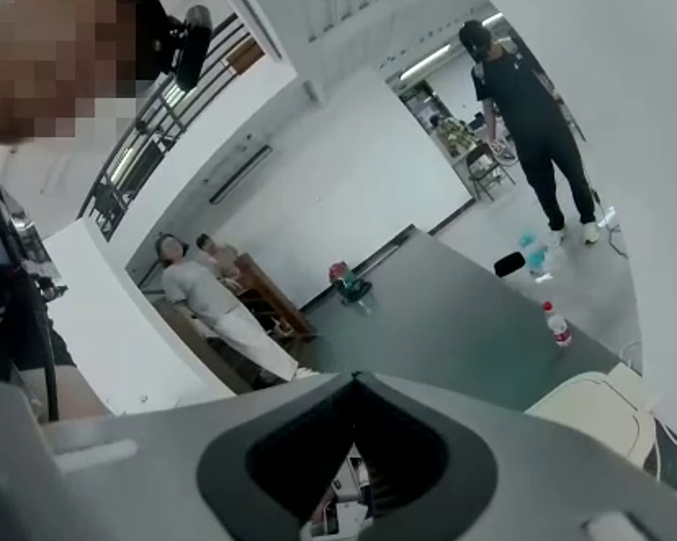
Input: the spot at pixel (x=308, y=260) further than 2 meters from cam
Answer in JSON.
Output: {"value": true}
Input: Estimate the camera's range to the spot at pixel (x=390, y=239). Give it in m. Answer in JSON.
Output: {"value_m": 3.6}
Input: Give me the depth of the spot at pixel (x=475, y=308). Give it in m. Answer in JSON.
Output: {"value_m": 1.3}
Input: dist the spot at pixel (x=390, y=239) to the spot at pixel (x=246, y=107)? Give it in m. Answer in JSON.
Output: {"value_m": 2.5}
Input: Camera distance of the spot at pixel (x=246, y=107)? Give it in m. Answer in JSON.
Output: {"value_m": 2.2}
